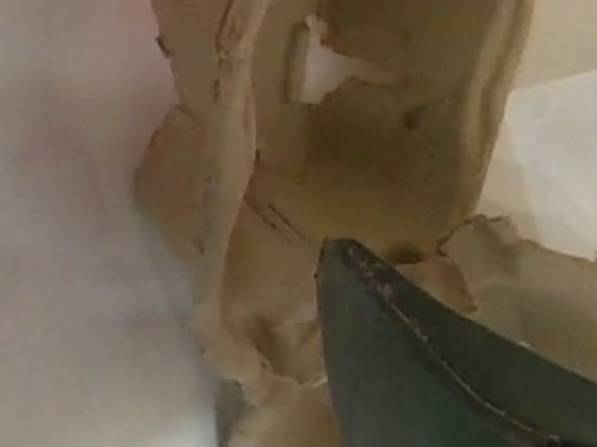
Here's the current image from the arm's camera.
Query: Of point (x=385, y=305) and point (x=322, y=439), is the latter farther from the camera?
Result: yep
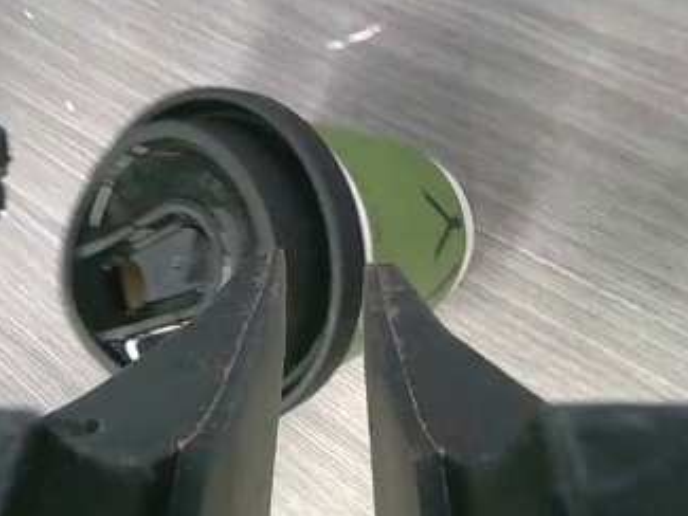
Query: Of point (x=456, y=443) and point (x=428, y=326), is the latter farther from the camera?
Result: yep
